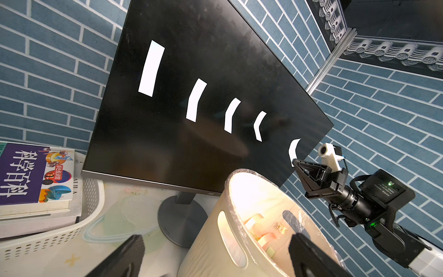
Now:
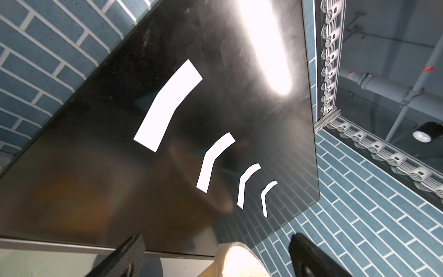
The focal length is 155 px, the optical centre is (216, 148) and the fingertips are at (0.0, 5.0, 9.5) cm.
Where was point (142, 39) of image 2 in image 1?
[126, 40]
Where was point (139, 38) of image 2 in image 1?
[124, 40]
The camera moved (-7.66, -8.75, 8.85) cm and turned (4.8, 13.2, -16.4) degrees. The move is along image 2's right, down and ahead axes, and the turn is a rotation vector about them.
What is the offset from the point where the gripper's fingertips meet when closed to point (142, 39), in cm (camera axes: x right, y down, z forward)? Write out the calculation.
Same point in image 1: (126, 40)
Lens distortion: small, but non-square pixels can throw off triangulation
Estimated depth ~ 10.5 cm
Right of the camera ~ -5.0 cm
Down from the camera ~ -6.9 cm
Offset = (right, down, depth) - fingertips = (-5.0, -6.9, 10.5) - (0.0, 5.0, 9.5) = (-5.0, -11.9, 1.0) cm
Would closing now pinch that exact spot? no
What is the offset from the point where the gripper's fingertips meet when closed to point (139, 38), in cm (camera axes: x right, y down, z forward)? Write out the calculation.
Same point in image 1: (124, 40)
Lens distortion: small, but non-square pixels can throw off triangulation
Estimated depth ~ 10.5 cm
Right of the camera ~ -5.2 cm
Down from the camera ~ -7.0 cm
Offset = (right, down, depth) - fingertips = (-5.2, -7.0, 10.5) - (0.0, 5.0, 9.5) = (-5.2, -12.0, 1.0) cm
Would closing now pinch that exact spot? no
